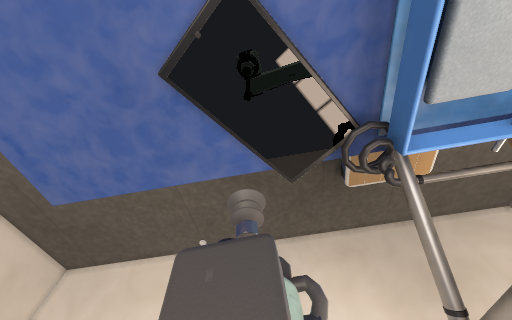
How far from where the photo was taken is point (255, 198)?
0.413 ft

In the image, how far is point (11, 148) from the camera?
0.391m

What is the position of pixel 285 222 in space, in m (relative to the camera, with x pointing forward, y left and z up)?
(1.631, -0.233, -0.495)

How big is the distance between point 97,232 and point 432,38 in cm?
211.4

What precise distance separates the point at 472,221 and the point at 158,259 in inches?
99.60

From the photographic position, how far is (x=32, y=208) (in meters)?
1.455

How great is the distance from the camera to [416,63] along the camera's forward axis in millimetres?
275

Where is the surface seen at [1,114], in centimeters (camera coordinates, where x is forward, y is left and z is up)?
(35.7, 44.0, 7.9)

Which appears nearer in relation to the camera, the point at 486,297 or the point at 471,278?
the point at 486,297

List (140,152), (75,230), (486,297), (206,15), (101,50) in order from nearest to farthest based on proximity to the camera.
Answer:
(206,15) < (101,50) < (140,152) < (486,297) < (75,230)

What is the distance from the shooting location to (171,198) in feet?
4.773

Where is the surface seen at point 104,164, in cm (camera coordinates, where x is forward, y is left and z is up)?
(41.8, 30.7, -0.9)

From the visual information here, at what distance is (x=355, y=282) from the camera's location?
53.60 inches

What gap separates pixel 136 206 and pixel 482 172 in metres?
1.840

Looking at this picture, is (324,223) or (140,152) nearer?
(140,152)

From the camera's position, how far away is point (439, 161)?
1.372m

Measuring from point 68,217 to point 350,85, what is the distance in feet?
6.579

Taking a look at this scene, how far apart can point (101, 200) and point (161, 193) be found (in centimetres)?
42.9

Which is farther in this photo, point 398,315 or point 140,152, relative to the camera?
point 398,315

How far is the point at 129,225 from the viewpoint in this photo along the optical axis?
62.32 inches

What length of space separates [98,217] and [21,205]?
0.490m

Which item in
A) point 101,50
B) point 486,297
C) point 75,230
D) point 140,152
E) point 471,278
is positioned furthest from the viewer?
point 75,230

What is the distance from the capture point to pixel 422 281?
130.0 centimetres
